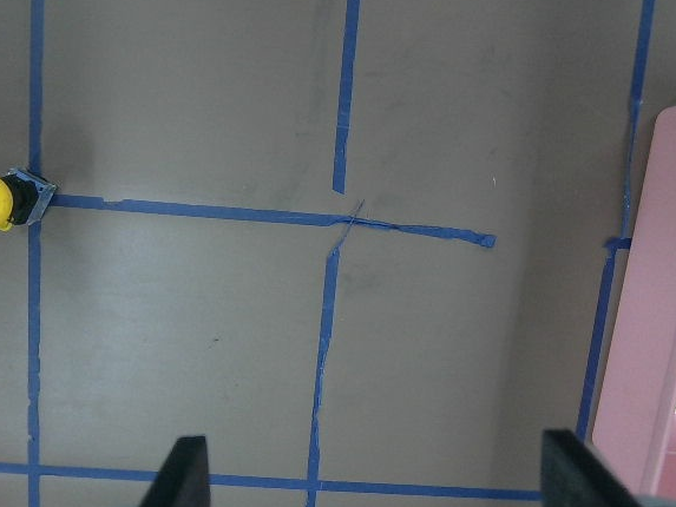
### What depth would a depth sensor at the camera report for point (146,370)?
Somewhere near 0.462 meters.

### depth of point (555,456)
Close to 0.137 meters.

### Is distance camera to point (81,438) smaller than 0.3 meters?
Nope.

